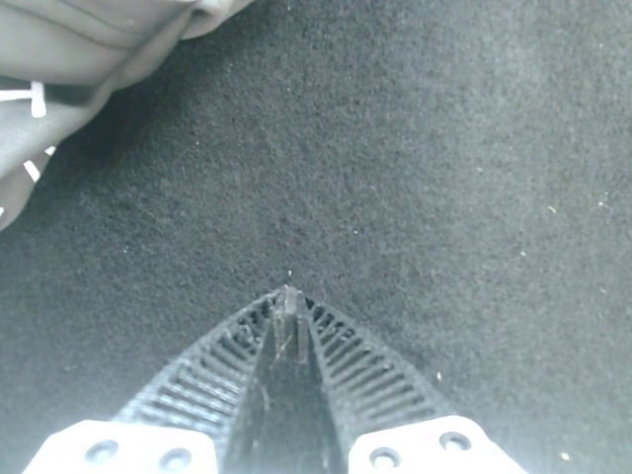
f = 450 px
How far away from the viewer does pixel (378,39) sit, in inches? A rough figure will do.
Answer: Approx. 6 in
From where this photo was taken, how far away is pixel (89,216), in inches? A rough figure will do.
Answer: Approx. 6 in
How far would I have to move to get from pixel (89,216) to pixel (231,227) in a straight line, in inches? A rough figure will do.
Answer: Approx. 2 in
